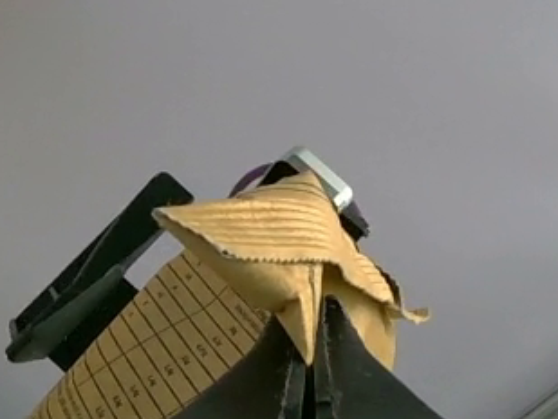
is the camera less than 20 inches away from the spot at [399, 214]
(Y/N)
N
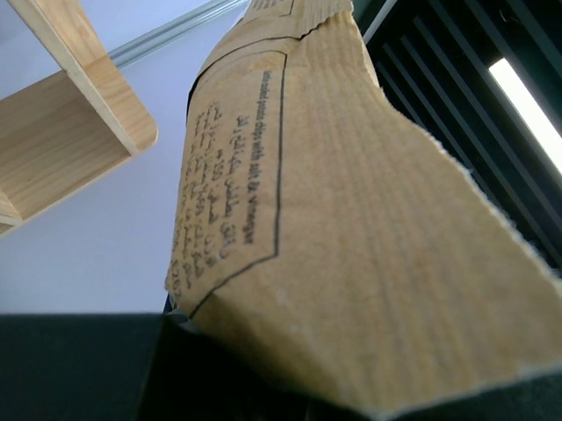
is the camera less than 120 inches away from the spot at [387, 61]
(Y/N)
Y
